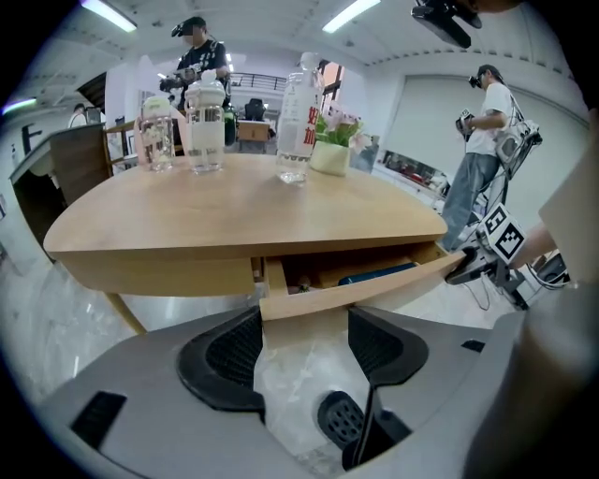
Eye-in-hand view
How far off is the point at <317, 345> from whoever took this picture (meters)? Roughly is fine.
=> Around 0.41 m.
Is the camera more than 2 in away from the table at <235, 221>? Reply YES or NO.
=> YES.
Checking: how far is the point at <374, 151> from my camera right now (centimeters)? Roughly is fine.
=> Around 250 cm.
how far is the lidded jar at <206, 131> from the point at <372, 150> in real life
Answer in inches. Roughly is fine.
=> Around 127 in.
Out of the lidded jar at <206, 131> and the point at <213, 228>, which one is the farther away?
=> The lidded jar at <206, 131>.
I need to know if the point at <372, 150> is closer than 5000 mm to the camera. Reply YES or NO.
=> YES.
